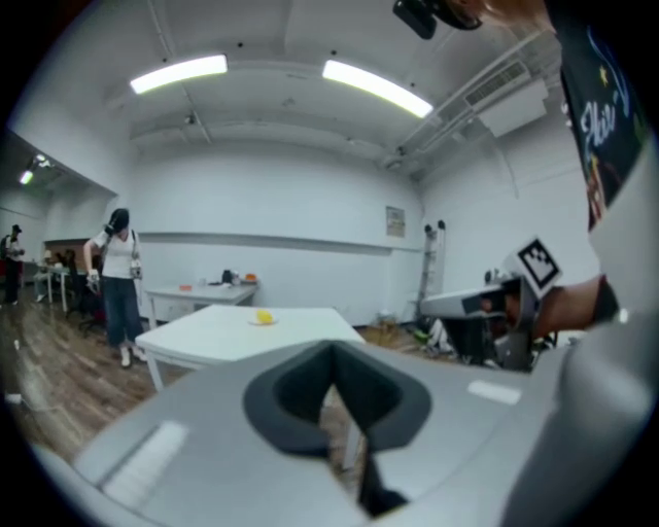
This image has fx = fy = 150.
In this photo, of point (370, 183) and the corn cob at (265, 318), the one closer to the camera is the corn cob at (265, 318).
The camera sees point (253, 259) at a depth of 2.15 meters.
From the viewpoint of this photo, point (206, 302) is 1.12 meters away.
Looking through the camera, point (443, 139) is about 1.90 meters away.
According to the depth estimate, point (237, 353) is 0.39 meters from the camera.
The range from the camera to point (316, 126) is 1.83 meters.
